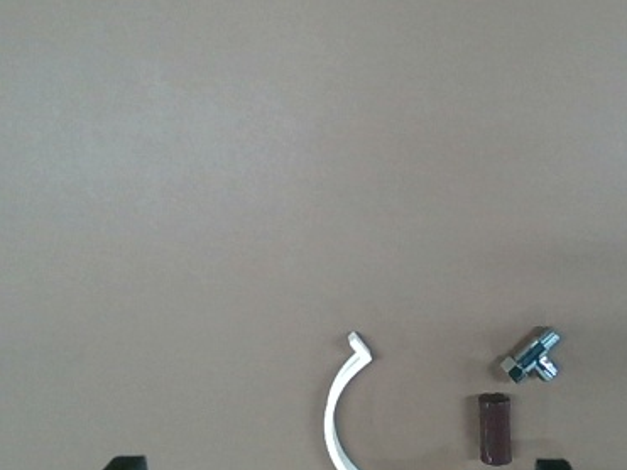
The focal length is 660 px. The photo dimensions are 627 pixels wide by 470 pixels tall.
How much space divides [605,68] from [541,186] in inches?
4.80

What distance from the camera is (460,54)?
58.7cm

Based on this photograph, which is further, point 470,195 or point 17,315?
point 17,315

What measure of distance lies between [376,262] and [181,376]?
21.3cm

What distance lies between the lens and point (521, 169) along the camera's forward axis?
58.9 cm

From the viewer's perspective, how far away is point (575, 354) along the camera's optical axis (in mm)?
595

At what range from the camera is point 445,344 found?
0.61 metres

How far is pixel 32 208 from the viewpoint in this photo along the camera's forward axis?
63.4 cm

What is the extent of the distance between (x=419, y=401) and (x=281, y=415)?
0.434 feet

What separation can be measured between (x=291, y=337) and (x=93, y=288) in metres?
0.19

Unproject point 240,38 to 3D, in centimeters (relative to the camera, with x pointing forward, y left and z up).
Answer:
(60.5, 6.4, 17.8)

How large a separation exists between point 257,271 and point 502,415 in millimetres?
263

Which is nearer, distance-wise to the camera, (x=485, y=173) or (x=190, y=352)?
(x=485, y=173)

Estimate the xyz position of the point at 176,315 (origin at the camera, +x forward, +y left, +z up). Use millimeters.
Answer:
(629, 127, -76)

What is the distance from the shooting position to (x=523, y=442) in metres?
0.61

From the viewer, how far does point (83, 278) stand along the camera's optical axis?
0.64 metres

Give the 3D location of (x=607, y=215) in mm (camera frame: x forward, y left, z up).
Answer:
(584, -273, 18)

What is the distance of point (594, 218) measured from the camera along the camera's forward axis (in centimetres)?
58.5

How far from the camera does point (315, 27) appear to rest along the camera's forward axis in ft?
1.96

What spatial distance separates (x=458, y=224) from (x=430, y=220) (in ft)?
0.09
